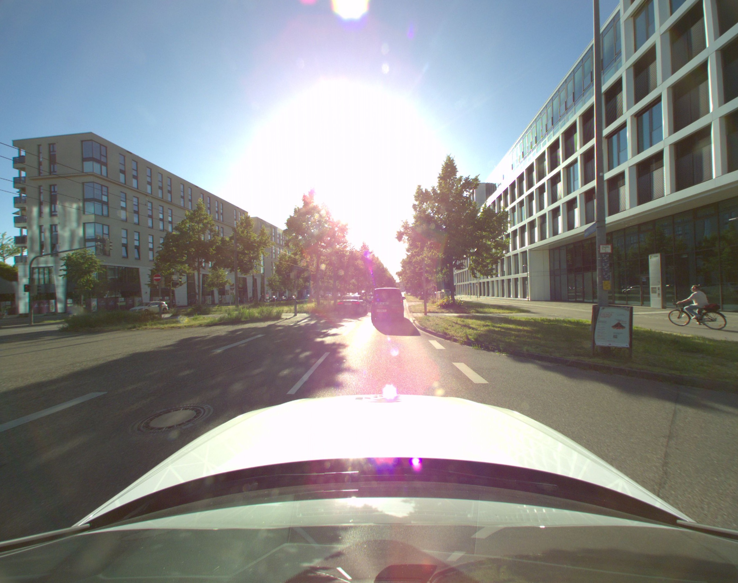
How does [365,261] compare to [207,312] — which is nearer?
[207,312]

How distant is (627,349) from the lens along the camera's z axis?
6.44 meters

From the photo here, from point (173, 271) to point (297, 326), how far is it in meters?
31.7

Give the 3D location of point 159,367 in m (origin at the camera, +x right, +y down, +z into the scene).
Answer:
(-4.57, 1.63, 5.86)

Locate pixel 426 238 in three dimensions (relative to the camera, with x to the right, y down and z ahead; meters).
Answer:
(3.69, -3.64, 19.66)

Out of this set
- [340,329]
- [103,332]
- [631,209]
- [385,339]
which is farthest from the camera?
[631,209]

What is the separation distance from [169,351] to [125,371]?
2151 millimetres

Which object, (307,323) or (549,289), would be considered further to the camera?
(549,289)

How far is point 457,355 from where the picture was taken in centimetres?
676

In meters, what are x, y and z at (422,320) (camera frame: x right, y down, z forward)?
(2.30, 1.46, 13.17)

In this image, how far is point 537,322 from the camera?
40.7ft

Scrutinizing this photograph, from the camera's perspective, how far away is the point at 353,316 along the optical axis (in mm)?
16948

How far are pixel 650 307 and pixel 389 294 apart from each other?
63.6ft

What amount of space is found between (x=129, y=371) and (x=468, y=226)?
20308 mm

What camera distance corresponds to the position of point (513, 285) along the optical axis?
4075cm

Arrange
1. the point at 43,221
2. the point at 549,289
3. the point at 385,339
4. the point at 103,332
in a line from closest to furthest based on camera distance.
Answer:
the point at 385,339 → the point at 103,332 → the point at 549,289 → the point at 43,221

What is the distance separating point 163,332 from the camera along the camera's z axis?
37.5ft

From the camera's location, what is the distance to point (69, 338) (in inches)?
413

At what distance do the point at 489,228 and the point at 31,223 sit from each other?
203 ft

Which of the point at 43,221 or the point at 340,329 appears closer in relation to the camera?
the point at 340,329

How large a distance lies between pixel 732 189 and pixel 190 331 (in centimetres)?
2707

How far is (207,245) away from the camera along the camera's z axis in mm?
23205

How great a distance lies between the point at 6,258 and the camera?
46530mm
